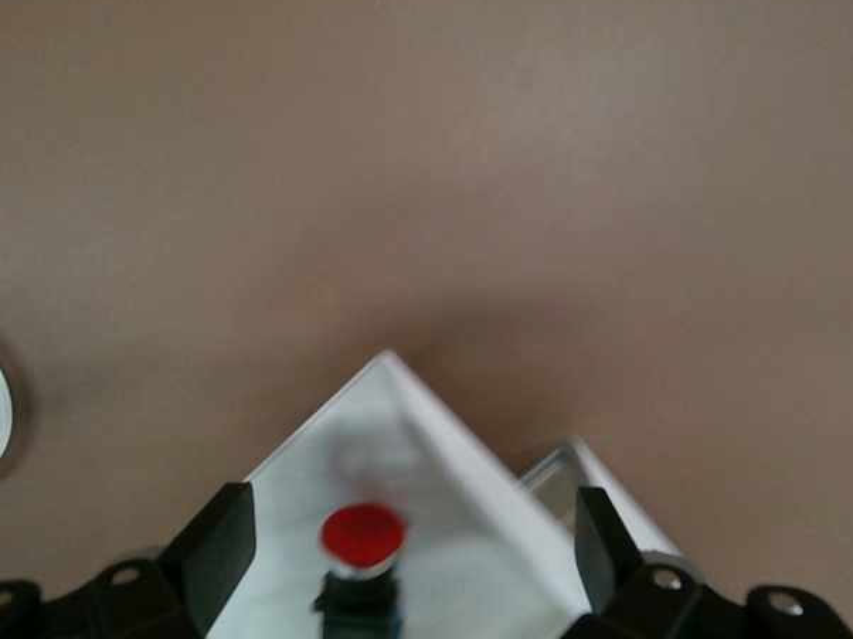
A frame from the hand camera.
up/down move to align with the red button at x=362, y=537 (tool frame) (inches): down: 2.3
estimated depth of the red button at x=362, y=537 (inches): 9.9
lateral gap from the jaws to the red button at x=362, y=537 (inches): left: 1.3
